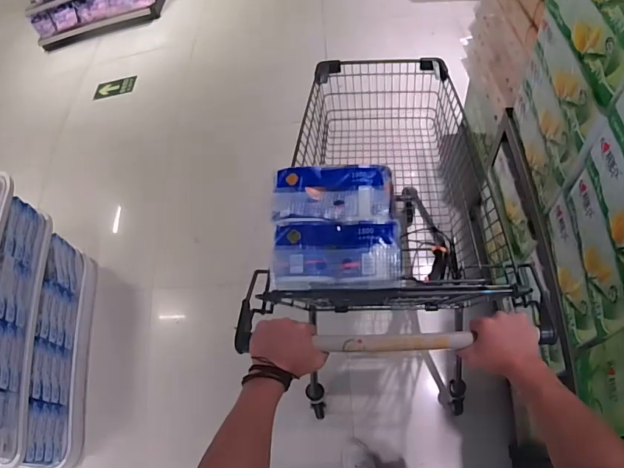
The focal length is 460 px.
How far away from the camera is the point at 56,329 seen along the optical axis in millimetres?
1510

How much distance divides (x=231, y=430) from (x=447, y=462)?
1.168m

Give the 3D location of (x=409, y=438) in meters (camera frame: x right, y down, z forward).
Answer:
(0.326, 0.706, 1.424)

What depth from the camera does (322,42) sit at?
2422 millimetres

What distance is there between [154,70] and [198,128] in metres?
0.569

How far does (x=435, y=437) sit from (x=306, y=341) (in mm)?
1032

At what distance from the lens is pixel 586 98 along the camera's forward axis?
0.746 m

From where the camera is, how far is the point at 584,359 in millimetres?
828

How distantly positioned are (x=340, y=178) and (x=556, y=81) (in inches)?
21.92

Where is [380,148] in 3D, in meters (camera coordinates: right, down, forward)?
(0.206, -0.261, 1.351)

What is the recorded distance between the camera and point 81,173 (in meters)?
2.124

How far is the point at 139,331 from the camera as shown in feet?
5.727

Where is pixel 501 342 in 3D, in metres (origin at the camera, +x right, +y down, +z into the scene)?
(0.273, 0.158, 0.604)

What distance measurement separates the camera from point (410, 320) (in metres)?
1.603

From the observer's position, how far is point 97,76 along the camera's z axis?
8.085ft

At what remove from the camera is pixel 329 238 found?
2.429 feet

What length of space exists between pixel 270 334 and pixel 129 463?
4.215ft

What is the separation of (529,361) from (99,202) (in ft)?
6.621
